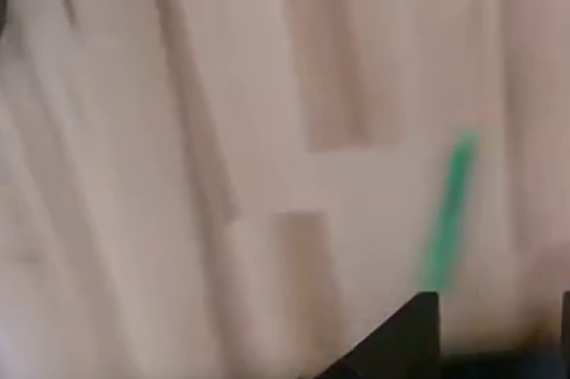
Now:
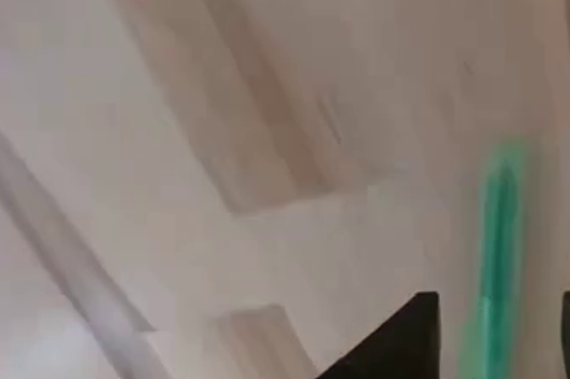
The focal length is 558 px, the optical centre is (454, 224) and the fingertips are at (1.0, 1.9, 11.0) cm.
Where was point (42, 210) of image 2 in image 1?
[204, 130]
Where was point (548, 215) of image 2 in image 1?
[485, 176]
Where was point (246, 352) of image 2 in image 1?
[291, 242]
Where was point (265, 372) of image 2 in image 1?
[296, 259]
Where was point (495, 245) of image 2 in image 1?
[453, 188]
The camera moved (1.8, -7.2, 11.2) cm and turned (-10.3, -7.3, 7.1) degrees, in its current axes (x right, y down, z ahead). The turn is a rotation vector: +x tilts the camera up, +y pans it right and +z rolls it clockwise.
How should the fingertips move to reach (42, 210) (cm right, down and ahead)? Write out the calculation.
In image 1: (204, 130)
Lens distortion: small
Without the rotation = (204, 130) rotated by (10.3, 7.3, -7.1) degrees = (261, 58)
Parallax in x = 261 - 42 = 219 px
Pixels from centre = 261 - 454 = -193 px
Depth = (focal length * move right - pixels from centre * move ahead) / parallax = (558 * 1.8 - (-193) * 11.2) / 219 = (1004.4 - (-2161.6)) / 219 = 3166 / 219 = 14.5 cm
Right of the camera: about -10.9 cm
Down from the camera: about -0.4 cm
Offset = (right, down, depth) - fingertips = (-10.9, -0.4, 14.5) - (1.0, 1.9, 11.0) = (-11.9, -2.3, 3.5) cm
Between the fingers? no
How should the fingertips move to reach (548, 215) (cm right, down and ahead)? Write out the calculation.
In image 1: (485, 176)
Lens distortion: small
Without the rotation = (485, 176) rotated by (10.3, 7.3, -7.1) degrees = (547, 63)
Parallax in y = 63 - 215 = -152 px
Pixels from centre = 63 - 224 = -161 px
Depth = (focal length * move down - pixels from centre * move ahead) / parallax = (558 * (-7.2) - (-161) * 11.2) / (-152) = (-4017.6 - (-1803.2)) / (-152) = -2214.4 / (-152) = 14.6 cm
Right of the camera = (x - centre x) * depth / focal length = (548 - 454) * 14.6 / 558 = 2.5 cm
Down from the camera = (y - centre y) * depth / focal length = (215 - 224) * 14.6 / 558 = -0.2 cm
Offset = (right, down, depth) - fingertips = (2.5, -0.2, 14.6) - (1.0, 1.9, 11.0) = (1.5, -2.1, 3.6) cm
Between the fingers? no
